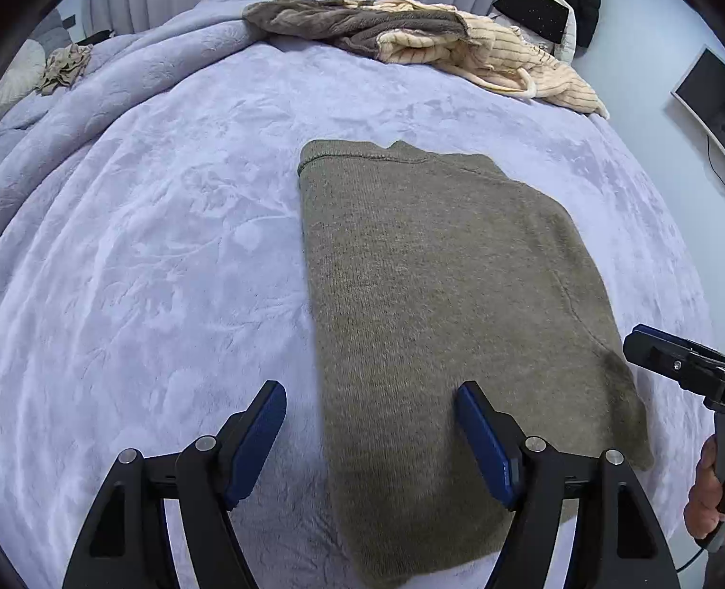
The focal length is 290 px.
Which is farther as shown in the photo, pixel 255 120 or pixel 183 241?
pixel 255 120

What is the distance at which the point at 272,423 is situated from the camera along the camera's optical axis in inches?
3.92

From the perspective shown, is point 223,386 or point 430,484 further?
point 223,386

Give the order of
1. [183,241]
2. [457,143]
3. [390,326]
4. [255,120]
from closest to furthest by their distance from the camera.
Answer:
[390,326], [183,241], [255,120], [457,143]

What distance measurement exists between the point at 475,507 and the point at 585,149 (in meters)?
0.543

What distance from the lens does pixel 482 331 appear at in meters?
0.145

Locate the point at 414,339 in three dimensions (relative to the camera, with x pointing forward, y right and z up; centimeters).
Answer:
(13.9, 2.5, -2.2)

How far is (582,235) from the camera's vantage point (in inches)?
9.67

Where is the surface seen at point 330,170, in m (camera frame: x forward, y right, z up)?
(0.194, -0.023, 0.088)

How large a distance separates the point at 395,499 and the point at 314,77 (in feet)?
1.371

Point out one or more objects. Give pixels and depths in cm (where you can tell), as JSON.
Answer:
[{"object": "lilac plush blanket", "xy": [155, 268], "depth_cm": 16.3}, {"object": "small beige garment", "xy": [65, 67]}, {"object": "olive-brown knit sweater", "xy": [443, 326], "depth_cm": 14.4}]

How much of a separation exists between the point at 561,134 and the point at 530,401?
44.9cm

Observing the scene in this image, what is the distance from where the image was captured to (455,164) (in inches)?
8.35

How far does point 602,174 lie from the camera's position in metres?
0.323

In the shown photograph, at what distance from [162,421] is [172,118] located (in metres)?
0.301

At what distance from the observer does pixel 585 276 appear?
0.178m

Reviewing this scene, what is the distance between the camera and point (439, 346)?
13.9 cm

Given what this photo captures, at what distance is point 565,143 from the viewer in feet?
1.074
